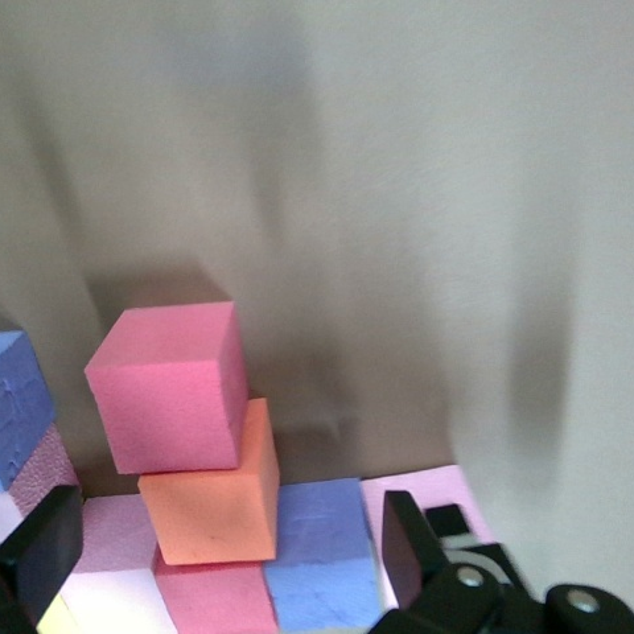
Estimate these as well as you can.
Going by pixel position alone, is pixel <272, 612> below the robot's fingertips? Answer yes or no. Yes.
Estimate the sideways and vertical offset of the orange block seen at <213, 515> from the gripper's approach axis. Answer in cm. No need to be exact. left 2, then down 4
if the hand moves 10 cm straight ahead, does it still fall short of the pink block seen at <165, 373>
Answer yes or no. No.
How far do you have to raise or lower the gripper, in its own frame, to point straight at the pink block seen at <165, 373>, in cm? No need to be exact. up 4
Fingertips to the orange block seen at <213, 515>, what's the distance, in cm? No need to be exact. 10
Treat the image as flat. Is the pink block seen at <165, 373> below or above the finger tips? Above.
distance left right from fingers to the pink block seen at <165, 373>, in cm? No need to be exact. left 3
